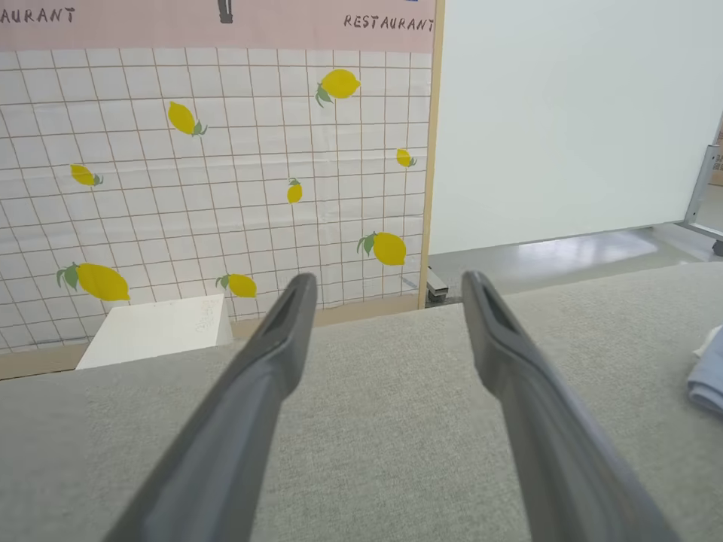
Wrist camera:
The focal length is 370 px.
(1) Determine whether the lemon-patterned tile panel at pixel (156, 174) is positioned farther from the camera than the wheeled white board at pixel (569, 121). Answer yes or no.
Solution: No
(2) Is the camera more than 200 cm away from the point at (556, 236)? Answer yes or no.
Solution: No
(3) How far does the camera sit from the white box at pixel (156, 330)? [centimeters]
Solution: Looks like 69.4 cm.
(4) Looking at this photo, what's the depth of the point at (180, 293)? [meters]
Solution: 0.780 m or so.
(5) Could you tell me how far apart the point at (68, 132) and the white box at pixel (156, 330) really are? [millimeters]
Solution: The distance is about 369 mm.
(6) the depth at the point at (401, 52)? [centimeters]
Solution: It's about 67.3 cm away.
